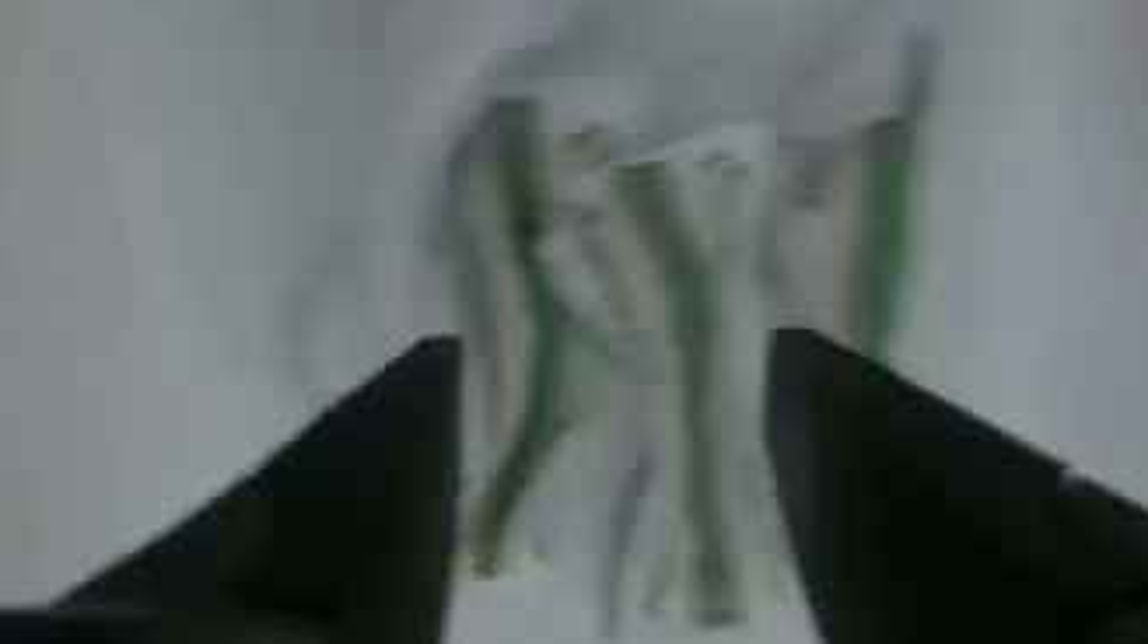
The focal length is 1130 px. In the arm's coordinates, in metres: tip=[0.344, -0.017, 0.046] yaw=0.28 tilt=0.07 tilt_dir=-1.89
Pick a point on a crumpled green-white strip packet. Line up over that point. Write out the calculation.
Crumpled green-white strip packet: at (656, 299)
Spot straight below the gripper: (600, 201)
Offset right in the picture ≈ 0.008 m
Offset up in the picture ≈ -0.015 m
Picture right, in the arm's axes = (cos(yaw), sin(yaw)) = (cos(0.28), sin(0.28)) = (0.961, 0.276)
Picture up, in the arm's axes = (-sin(yaw), cos(yaw)) = (-0.276, 0.961)
Move = offset right × picture right + offset up × picture up = 0.008 × (0.961, 0.276) + (-0.015) × (-0.276, 0.961) = (0.012, -0.012) m
Target = tip + move = (0.344, -0.017) + (0.012, -0.012) = (0.356, -0.029) m
Length of the move = √(0.012² + (-0.012)²) = 0.017 m
Lined up to begin with (within 0.02 m)? 0.017 < 0.02, so yes
